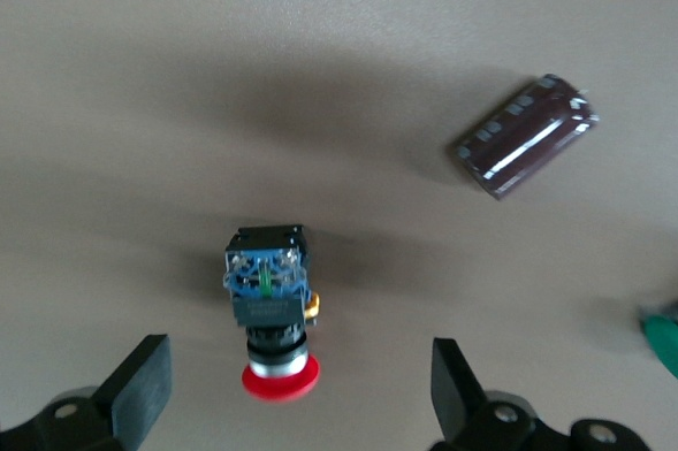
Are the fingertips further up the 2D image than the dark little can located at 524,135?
No.
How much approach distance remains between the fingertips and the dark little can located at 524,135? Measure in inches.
About 1.1 inches.
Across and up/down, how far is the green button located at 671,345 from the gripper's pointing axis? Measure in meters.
It's 0.179 meters to the right and 0.026 meters down in the gripper's frame.
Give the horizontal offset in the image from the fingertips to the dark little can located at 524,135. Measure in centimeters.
Should be 9.0 centimeters to the right.
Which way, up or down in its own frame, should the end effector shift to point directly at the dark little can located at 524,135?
It's up.
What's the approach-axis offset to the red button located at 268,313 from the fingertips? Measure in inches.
That'd be 1.6 inches.
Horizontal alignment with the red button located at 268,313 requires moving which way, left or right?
Left, that's it.
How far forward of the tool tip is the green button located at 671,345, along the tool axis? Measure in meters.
Still 0.052 meters.
